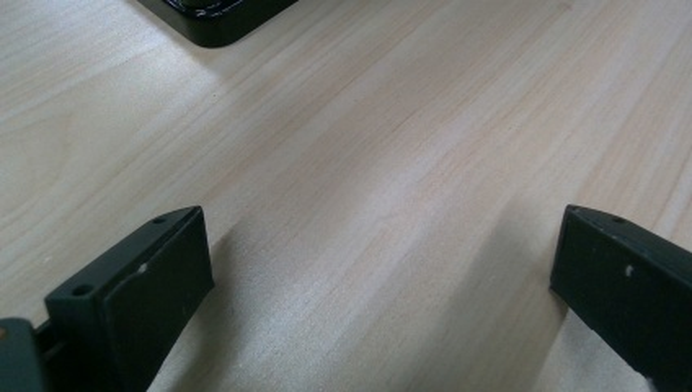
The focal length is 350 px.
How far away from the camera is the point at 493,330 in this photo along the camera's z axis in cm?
9.1

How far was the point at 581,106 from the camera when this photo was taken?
0.404 feet

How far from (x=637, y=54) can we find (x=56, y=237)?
210 mm

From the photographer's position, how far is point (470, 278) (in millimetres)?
97

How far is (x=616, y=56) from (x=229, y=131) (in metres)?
0.15

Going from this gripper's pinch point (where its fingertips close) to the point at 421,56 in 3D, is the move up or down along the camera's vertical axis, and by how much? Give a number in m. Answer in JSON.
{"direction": "up", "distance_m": 0.060}

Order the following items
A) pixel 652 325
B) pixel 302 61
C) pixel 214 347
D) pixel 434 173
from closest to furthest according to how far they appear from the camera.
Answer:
pixel 652 325 → pixel 214 347 → pixel 434 173 → pixel 302 61

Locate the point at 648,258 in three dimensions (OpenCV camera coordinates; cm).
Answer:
(5.3, 1.1, 6.1)

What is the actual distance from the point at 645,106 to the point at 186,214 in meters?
0.15

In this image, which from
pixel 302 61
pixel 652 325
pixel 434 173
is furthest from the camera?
pixel 302 61

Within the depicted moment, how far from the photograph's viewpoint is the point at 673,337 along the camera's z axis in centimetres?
5.7

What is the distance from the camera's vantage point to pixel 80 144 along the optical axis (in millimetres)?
118

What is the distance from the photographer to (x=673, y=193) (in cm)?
10.7

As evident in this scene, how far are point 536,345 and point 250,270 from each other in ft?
0.25

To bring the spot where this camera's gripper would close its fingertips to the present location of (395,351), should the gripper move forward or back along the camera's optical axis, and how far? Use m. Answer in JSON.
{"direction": "back", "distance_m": 0.024}

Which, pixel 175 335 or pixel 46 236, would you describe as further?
pixel 46 236

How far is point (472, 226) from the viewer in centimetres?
10.4

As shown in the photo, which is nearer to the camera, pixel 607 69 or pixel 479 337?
pixel 479 337

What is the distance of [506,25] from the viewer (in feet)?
0.47

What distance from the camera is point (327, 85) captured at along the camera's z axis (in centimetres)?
12.8

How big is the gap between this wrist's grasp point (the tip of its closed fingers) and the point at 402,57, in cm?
6.4

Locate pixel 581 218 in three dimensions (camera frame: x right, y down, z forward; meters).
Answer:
(0.051, 0.005, 0.076)

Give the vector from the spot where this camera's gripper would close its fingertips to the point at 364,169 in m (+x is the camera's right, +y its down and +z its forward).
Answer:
(-0.004, -0.015, 0.000)

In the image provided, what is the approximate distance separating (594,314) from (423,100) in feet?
0.27

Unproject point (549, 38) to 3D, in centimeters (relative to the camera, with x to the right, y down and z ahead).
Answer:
(8.1, -6.2, 13.8)

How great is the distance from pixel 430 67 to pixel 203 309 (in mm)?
111

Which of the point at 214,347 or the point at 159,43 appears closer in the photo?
the point at 214,347
